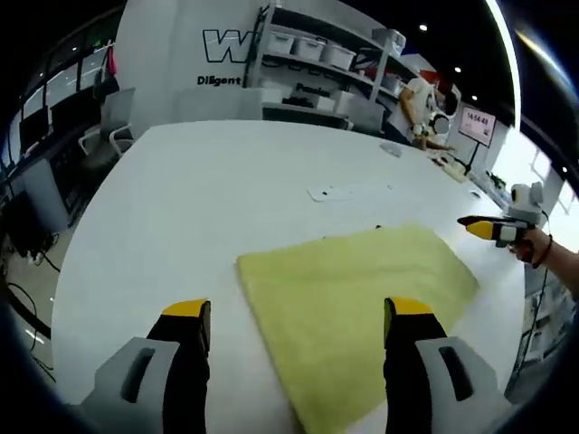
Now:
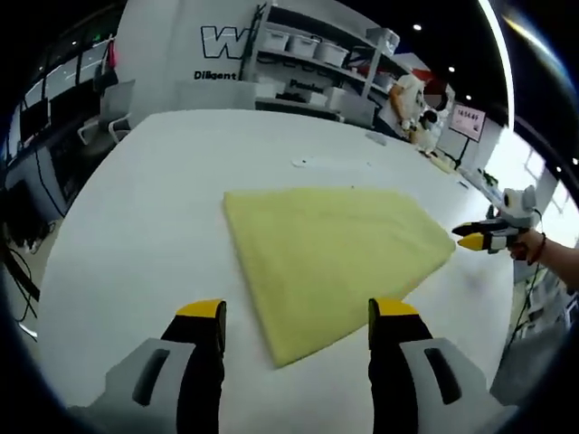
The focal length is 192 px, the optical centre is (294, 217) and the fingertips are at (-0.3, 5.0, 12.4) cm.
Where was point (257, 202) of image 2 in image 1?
[277, 266]
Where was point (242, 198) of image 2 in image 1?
[260, 261]
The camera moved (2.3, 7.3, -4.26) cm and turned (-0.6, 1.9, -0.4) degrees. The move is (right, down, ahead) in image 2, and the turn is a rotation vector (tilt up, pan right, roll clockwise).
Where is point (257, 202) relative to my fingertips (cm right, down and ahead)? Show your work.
In image 1: (277, 266)
Lens distortion: small
Corrected for the turn = (277, 266) rotated by (0.6, -1.9, 0.4) degrees = (270, 264)
Disparity in y = 264 − 202 = 62 px
Pixels from centre = 264 − 217 = 47 px
Depth = (focal length × move down − pixels from centre × move ahead) / disparity = (192 × 7.3 − 47 × (-4.26)) / 62 = (1401.6 − (-200.22)) / 62 = 1601.82 / 62 = 25.8 cm
Right of the camera = (x − centre x) × depth / focal length = (257 − 294) × 25.8 / 192 = -5.0 cm
Down from the camera = (y − centre y) × depth / focal length = (202 − 217) × 25.8 / 192 = -2.0 cm
From the fingertips = (right, down, depth) − fingertips = (-5.0, -2.0, 25.8) − (-0.3, 5.0, 12.4) = (-4.7, -7.0, 13.4) cm
Between the fingers? no
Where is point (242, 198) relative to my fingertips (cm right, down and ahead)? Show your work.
In image 1: (260, 261)
Lens distortion: small
Corrected for the turn = (260, 261) rotated by (0.6, -1.9, 0.4) degrees = (253, 259)
Disparity in y = 259 − 198 = 61 px
Pixels from centre = 259 − 217 = 42 px
Depth = (focal length × move down − pixels from centre × move ahead) / disparity = (192 × 7.3 − 42 × (-4.26)) / 61 = (1401.6 − (-178.92)) / 61 = 1580.52 / 61 = 25.9 cm
Right of the camera = (x − centre x) × depth / focal length = (242 − 294) × 25.9 / 192 = -7.0 cm
Down from the camera = (y − centre y) × depth / focal length = (198 − 217) × 25.9 / 192 = -2.6 cm
From the fingertips = (right, down, depth) − fingertips = (-7.0, -2.6, 25.9) − (-0.3, 5.0, 12.4) = (-6.7, -7.6, 13.5) cm
Between the fingers? no
